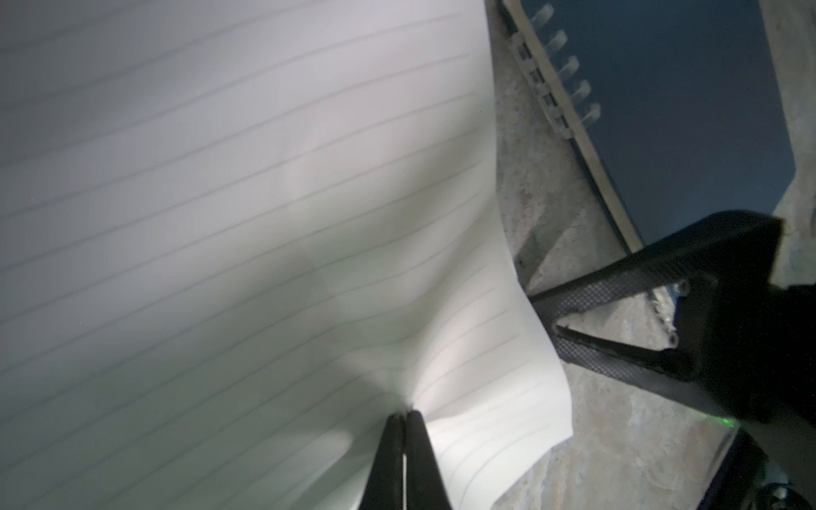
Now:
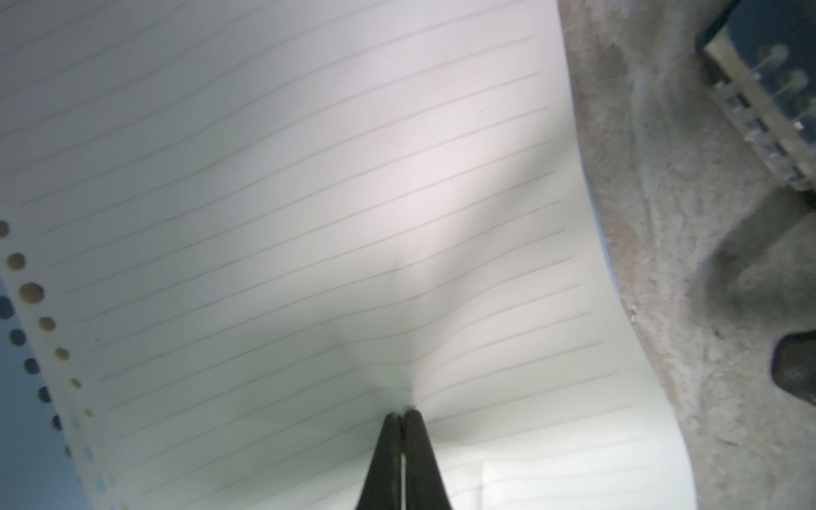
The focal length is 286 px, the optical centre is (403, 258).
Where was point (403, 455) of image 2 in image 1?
on the gripper
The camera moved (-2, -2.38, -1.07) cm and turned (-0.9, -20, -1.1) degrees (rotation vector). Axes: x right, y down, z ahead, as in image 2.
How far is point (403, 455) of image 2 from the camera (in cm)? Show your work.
In image 1: it moves with the camera, so can't triangulate
Depth by eye ≈ 7.6 cm
